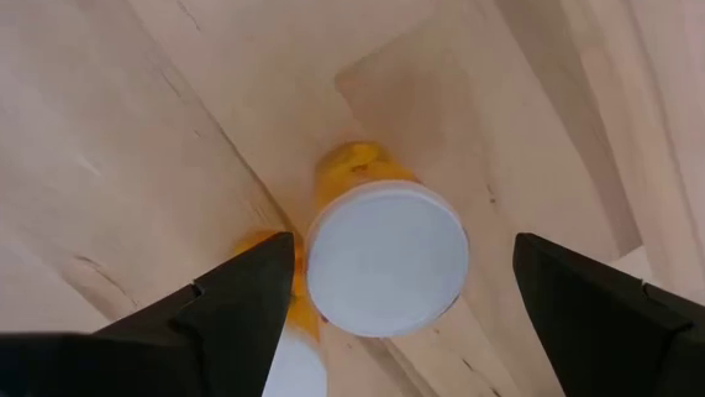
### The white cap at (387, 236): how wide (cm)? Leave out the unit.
4

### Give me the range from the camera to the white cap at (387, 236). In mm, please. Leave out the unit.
103

